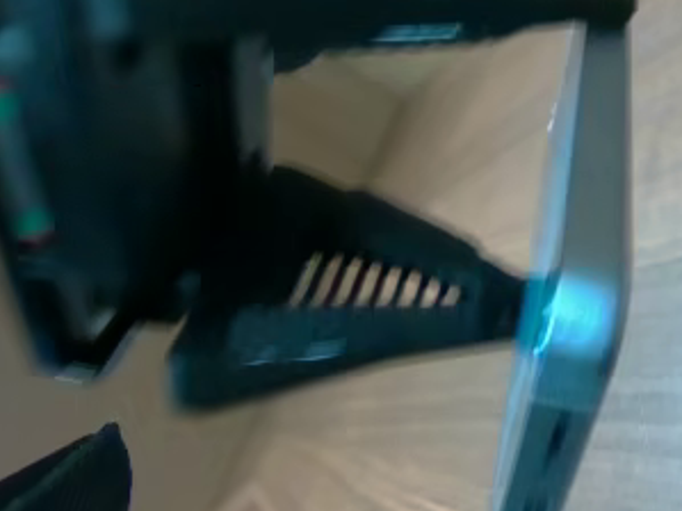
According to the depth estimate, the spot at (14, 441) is thirty-four inches from the camera.
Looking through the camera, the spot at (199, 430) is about thirty-five inches away.
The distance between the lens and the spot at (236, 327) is six inches.
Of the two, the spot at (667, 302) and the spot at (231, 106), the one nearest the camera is the spot at (231, 106).
